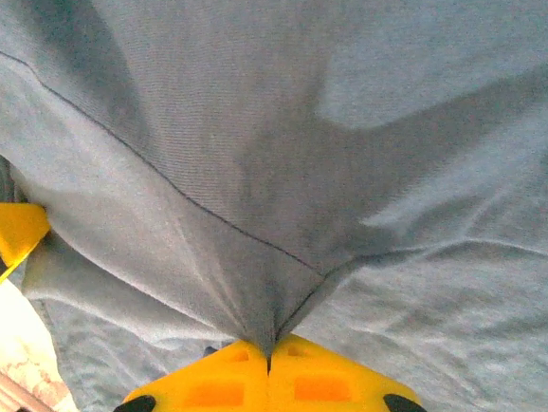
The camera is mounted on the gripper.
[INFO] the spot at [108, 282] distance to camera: 18.1cm
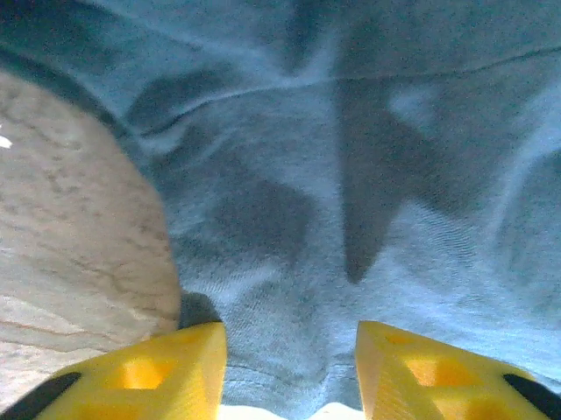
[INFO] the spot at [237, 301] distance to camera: 8.7cm
